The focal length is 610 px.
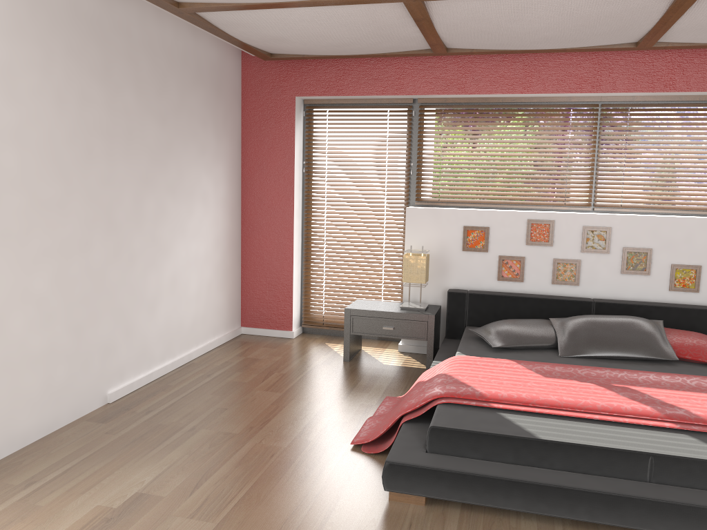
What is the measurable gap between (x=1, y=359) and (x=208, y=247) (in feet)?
6.93

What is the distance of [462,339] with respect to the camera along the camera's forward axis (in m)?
4.31

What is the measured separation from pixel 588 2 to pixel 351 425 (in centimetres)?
264

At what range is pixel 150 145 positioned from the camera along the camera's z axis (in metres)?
4.05

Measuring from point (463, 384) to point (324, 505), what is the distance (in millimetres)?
976

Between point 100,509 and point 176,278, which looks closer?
point 100,509

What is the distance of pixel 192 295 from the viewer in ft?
15.4

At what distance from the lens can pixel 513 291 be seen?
15.8 feet

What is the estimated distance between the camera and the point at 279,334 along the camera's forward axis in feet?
18.0

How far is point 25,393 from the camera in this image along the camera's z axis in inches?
123

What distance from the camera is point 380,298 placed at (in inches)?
212

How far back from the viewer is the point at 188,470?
2924 mm

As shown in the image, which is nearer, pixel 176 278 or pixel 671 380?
pixel 671 380

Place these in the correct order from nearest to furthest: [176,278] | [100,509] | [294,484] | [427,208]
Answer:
[100,509], [294,484], [176,278], [427,208]

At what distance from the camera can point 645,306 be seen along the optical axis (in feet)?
14.5

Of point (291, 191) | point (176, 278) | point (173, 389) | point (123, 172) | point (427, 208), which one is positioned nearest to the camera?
point (123, 172)

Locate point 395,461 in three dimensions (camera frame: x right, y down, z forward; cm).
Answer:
(18, 85, 266)

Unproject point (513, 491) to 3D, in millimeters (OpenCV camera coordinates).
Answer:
(658, 931, 2520)

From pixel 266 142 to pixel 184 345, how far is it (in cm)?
188

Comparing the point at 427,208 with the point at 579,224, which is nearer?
the point at 579,224

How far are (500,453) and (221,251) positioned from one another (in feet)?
10.4

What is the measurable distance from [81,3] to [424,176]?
2.90 m

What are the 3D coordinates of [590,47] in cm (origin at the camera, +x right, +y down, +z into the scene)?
(166, -152, 430)
